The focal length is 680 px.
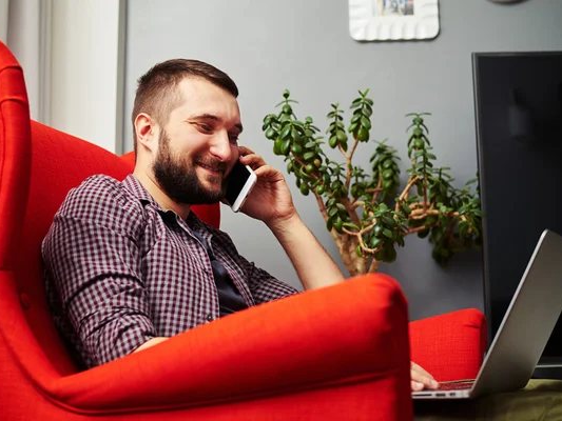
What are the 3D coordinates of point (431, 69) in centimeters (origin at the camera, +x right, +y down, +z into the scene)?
(55, -52, 247)

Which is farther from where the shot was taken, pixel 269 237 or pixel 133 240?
pixel 269 237

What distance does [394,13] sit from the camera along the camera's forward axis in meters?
2.46

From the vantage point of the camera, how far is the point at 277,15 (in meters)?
2.50

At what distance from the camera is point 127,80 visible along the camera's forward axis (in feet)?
8.14

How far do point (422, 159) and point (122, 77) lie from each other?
3.73 ft

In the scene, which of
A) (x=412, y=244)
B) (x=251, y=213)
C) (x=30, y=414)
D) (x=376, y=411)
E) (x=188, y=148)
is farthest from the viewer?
(x=412, y=244)

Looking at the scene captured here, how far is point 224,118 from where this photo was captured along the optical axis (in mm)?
1390

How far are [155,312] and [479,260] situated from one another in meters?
1.58

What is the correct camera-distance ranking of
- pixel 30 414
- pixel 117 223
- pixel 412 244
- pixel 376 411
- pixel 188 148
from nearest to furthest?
pixel 376 411, pixel 30 414, pixel 117 223, pixel 188 148, pixel 412 244

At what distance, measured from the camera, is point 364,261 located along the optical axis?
2.12 m

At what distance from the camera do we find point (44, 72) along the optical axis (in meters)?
2.31

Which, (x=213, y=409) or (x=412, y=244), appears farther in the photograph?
(x=412, y=244)

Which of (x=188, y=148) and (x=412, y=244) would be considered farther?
(x=412, y=244)

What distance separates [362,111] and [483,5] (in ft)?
2.36

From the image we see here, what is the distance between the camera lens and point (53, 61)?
2394mm

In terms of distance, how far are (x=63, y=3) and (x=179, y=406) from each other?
6.56 feet

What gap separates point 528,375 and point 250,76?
1.72 m

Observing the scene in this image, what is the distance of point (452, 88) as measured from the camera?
2.47 meters

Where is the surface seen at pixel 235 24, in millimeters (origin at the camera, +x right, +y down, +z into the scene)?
(-168, -688, 2499)

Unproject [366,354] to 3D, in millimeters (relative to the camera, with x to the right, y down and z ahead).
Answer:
(91, 153, 719)

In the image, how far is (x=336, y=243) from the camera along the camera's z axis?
2.19 meters

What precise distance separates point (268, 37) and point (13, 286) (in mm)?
1761
